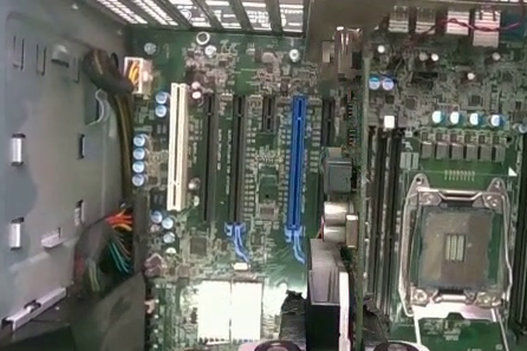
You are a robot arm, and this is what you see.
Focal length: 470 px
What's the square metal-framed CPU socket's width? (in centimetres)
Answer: about 7.7cm
